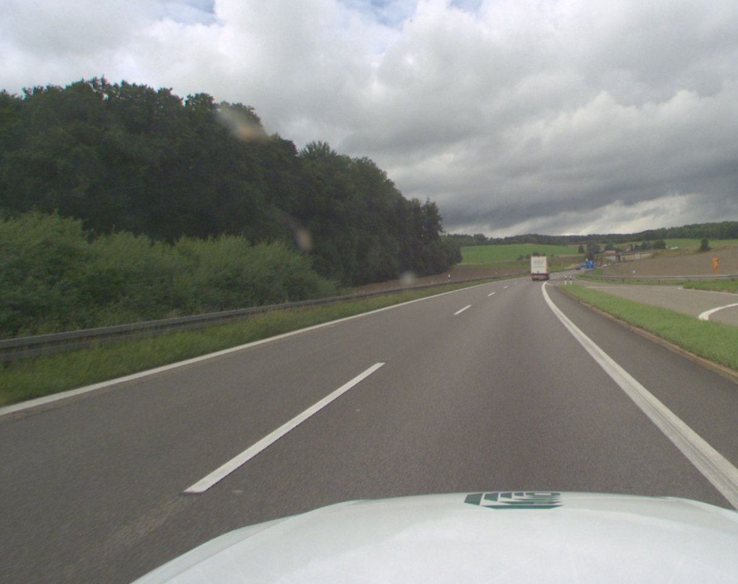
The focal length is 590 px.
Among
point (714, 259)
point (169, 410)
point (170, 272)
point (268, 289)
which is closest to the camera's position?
point (169, 410)

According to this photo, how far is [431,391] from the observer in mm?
7673

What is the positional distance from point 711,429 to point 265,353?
30.5 ft

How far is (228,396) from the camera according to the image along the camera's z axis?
833 centimetres

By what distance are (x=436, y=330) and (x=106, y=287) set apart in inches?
296

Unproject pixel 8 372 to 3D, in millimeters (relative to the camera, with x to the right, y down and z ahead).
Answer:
(-4559, 1026, 9133)

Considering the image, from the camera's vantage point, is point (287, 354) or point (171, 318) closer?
point (287, 354)

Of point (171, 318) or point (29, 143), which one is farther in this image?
point (29, 143)

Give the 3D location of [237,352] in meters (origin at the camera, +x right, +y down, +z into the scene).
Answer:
(-2.54, 1.23, 13.30)

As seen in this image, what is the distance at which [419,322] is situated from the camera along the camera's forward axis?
18820 millimetres

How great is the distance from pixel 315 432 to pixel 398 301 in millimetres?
25669

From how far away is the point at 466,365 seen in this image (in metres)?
9.78

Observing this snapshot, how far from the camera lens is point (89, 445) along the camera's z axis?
6244 millimetres

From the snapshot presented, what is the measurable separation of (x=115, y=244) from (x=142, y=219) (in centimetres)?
7652

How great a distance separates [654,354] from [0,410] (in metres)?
9.43

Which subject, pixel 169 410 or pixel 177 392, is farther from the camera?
pixel 177 392

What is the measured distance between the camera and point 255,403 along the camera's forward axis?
7.69 m

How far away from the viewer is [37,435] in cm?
684

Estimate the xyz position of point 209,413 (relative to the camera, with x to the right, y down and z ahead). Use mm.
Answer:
(-1666, 1326, 7216)

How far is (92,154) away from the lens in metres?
72.9

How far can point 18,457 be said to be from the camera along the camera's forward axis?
5.98 m

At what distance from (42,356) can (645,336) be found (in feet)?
36.8

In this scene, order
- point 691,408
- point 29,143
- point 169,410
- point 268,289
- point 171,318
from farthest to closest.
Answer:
point 29,143
point 268,289
point 171,318
point 169,410
point 691,408
